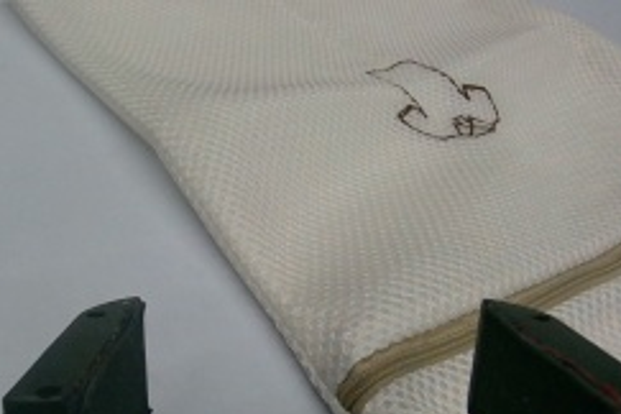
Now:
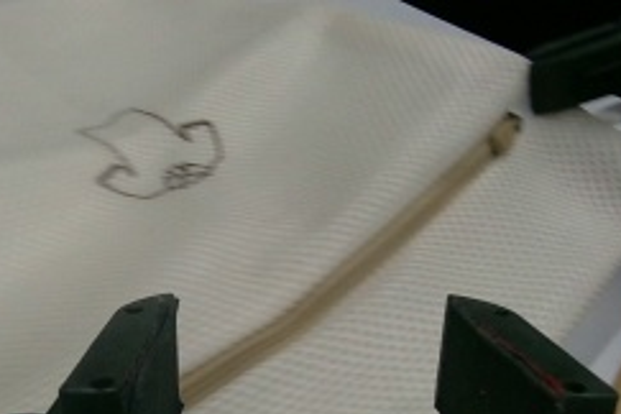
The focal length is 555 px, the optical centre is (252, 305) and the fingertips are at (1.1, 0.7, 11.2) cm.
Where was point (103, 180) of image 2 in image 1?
[400, 116]
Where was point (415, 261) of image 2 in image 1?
out of view
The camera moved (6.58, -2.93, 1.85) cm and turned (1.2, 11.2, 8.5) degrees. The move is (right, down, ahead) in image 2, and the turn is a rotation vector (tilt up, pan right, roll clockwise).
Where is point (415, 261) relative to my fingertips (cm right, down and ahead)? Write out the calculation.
In image 1: out of view, so can't triangulate
Depth by eye ≈ 23.8 cm
Right of the camera = (x − centre x) × depth / focal length = (415 − 252) × 23.8 / 555 = 7.0 cm
Down from the camera = (y − centre y) × depth / focal length = (261 − 305) × 23.8 / 555 = -1.9 cm
Offset = (right, down, depth) − fingertips = (7.0, -1.9, 23.8) − (1.1, 0.7, 11.2) = (5.9, -2.6, 12.6) cm
Between the fingers? no
